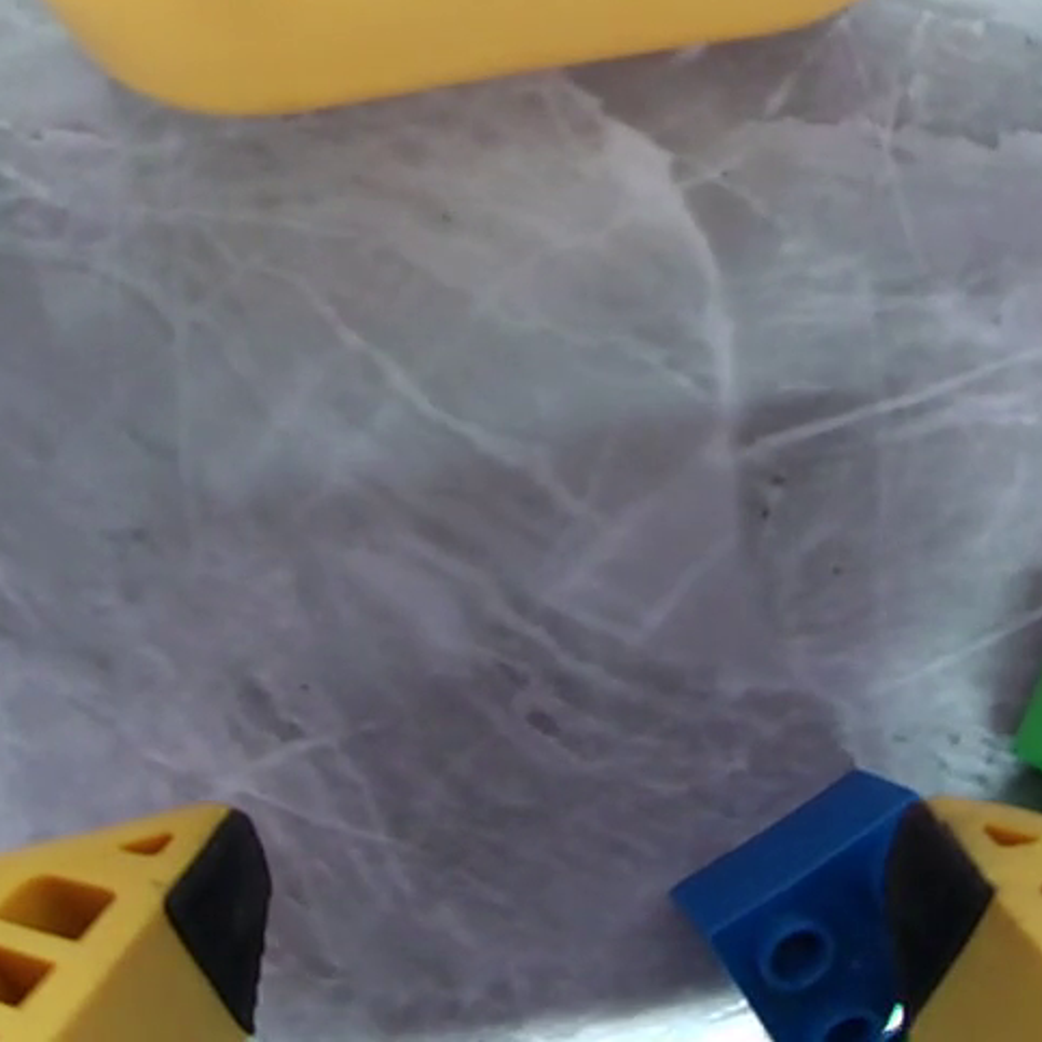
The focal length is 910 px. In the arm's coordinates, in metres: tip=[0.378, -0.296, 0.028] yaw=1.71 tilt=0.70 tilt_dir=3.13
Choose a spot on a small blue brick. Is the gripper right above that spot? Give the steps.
Small blue brick: at (801, 928)
Spot straight below the gripper: (578, 808)
Offset right in the image: about 0.024 m
Offset up in the image: about -0.014 m
Image right, in the arm's axes = (cos(yaw), sin(yaw)) = (cos(1.71), sin(1.71)) = (-0.139, 0.990)
Image up, in the arm's axes = (-sin(yaw), cos(yaw)) = (-0.990, -0.139)
Move = offset right * image right + offset up * image up = 0.024 * (-0.139, 0.990) + (-0.014) * (-0.990, -0.139) = (0.011, 0.026) m
Goal = tip + move = (0.378, -0.296) + (0.011, 0.026) = (0.389, -0.270) m
Distance to move = sqrt(0.011^2 + 0.026^2) = 0.028 m
Lined up (within 0.02 m)? 0.028 >= 0.02, so no
